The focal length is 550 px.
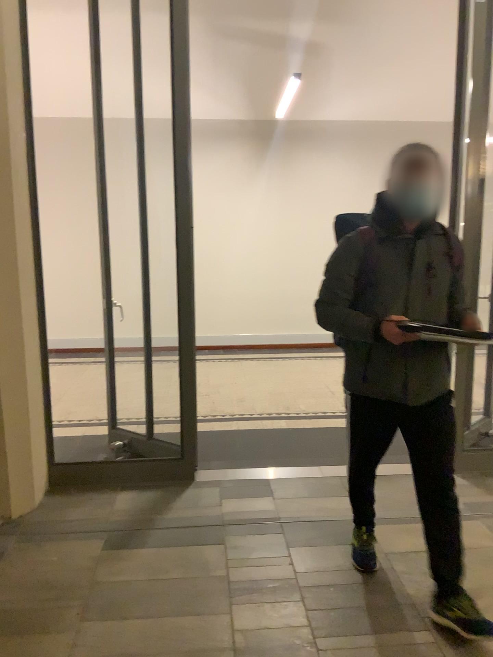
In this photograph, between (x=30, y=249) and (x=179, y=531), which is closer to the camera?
(x=179, y=531)

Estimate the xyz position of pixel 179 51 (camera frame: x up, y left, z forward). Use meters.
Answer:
(1.53, 0.37, 3.11)

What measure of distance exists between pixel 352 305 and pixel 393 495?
1457 mm

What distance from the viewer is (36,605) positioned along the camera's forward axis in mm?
2240

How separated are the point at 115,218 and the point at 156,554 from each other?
2.95m

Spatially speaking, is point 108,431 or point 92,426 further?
point 92,426

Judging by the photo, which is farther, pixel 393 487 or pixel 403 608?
pixel 393 487

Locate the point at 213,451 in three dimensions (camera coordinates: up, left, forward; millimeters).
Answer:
(-920, 228, 3861)

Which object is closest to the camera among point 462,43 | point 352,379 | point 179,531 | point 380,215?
point 380,215

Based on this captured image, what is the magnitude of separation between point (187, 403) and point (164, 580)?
117cm

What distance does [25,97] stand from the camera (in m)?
2.88

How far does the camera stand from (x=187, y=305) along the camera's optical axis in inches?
131

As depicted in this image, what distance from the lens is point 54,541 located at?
2.71 meters

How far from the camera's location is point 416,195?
6.90 ft

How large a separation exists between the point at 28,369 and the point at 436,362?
6.96 feet

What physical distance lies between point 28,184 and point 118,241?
1.70 metres

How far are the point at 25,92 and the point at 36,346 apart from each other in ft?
4.48

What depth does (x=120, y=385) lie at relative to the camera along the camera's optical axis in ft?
14.3

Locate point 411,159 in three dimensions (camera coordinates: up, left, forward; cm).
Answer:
(61, -62, 207)

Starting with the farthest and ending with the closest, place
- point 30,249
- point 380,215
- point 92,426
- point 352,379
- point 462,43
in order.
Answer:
point 92,426
point 462,43
point 30,249
point 352,379
point 380,215

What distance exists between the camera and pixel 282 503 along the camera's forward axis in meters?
3.10

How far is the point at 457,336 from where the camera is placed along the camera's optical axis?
6.58ft

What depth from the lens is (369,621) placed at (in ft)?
7.07
